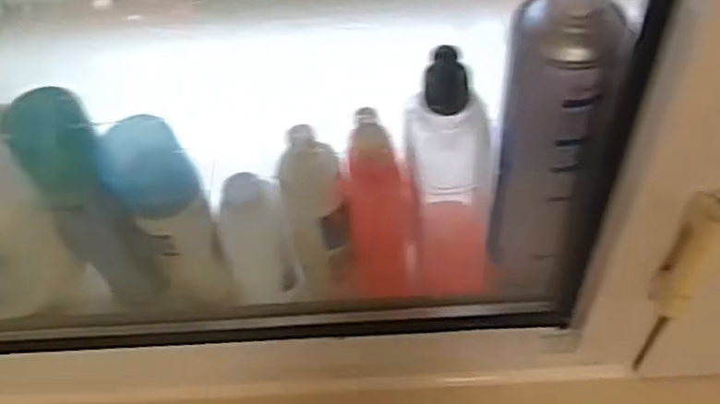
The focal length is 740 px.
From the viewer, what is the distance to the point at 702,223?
35.9 centimetres

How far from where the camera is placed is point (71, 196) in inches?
18.60

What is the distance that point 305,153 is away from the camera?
1.560 ft

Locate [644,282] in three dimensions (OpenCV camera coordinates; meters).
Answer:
(0.164, 0.047, 0.424)

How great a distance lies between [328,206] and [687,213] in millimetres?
226

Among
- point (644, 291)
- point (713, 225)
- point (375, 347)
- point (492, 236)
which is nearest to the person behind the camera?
point (713, 225)

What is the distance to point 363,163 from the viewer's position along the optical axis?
18.67 inches

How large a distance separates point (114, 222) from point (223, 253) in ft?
0.267

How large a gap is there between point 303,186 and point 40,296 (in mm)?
243

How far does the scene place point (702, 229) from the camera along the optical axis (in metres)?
0.362

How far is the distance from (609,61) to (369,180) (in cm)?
17.0

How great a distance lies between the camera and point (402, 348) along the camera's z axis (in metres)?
0.856

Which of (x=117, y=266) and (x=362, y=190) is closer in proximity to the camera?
(x=362, y=190)

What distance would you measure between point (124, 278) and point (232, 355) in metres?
0.338

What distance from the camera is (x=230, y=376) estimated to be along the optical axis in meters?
0.874

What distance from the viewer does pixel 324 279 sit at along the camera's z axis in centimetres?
56.2

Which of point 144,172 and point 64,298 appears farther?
point 64,298

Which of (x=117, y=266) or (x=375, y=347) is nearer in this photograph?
(x=117, y=266)

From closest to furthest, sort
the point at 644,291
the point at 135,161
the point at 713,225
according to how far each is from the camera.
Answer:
1. the point at 713,225
2. the point at 644,291
3. the point at 135,161

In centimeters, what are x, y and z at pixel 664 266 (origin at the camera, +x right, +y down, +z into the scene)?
(16.7, 3.5, 40.5)

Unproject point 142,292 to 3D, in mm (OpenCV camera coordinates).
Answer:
(-172, 72, 583)

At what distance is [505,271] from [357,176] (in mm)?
140

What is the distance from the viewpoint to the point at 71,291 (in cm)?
57.7
